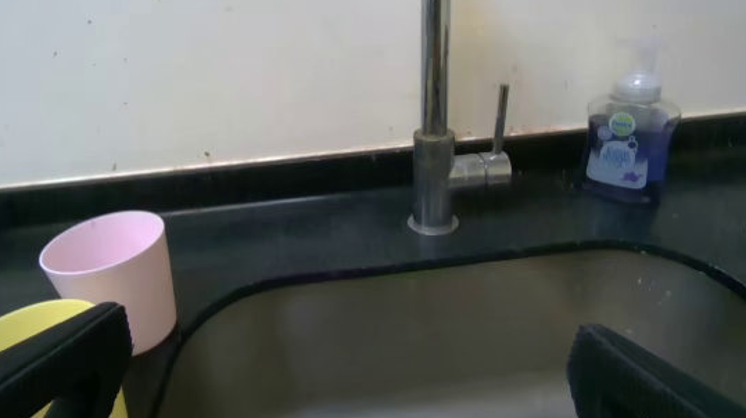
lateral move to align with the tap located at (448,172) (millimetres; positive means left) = -81
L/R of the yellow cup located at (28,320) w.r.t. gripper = left
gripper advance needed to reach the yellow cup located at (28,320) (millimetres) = 89
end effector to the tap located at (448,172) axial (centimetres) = 33.9
